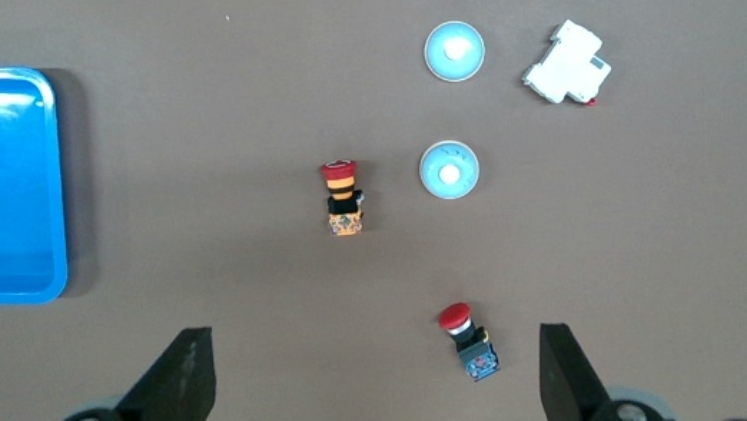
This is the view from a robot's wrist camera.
Q: Relative to the hand, does the red-capped orange push-button @ (x=342, y=196) fall on the left or right? Reply in plain English.
A: Hmm, left.
Q: How far ahead, along the approach direction, is the red-capped orange push-button @ (x=342, y=196) from the gripper fingers? Round it. Reply in plain English.
A: 43 cm ahead.
